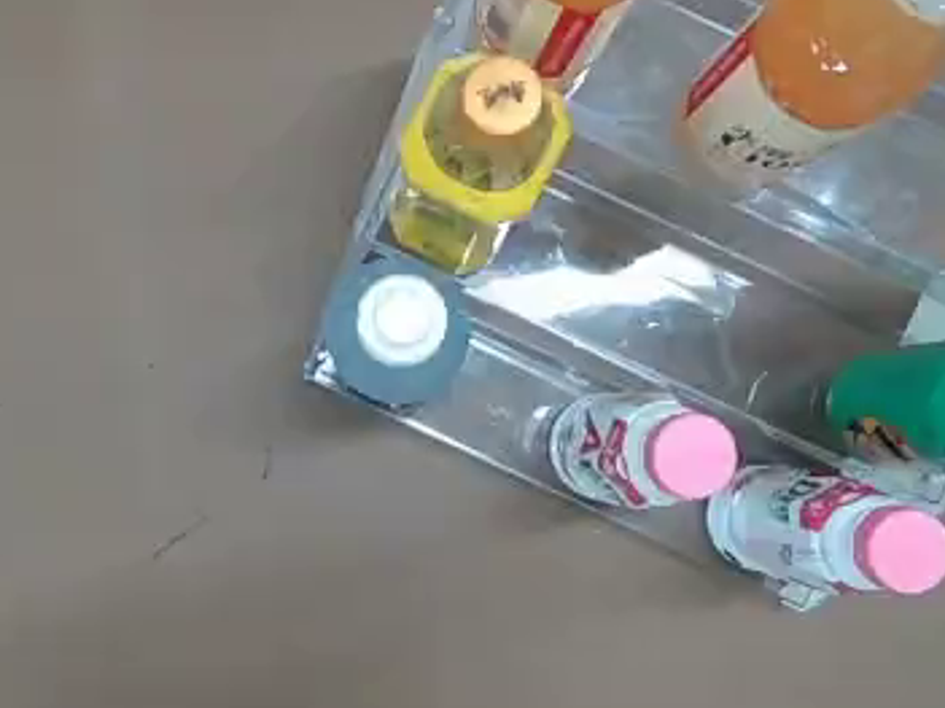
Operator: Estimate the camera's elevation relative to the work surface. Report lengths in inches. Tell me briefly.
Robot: It's 26.4 inches up.
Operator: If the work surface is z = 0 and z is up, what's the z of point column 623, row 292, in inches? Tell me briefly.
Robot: It's 1.6 inches up.
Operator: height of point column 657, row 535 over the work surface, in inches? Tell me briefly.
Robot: Its height is 0.0 inches.
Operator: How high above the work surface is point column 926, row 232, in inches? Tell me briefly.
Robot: Its height is 7.7 inches.
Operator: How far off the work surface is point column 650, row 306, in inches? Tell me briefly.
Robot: It's 1.5 inches up.
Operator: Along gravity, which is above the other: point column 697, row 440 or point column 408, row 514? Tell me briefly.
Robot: It's point column 697, row 440.
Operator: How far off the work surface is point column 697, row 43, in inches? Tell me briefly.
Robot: It's 7.6 inches up.
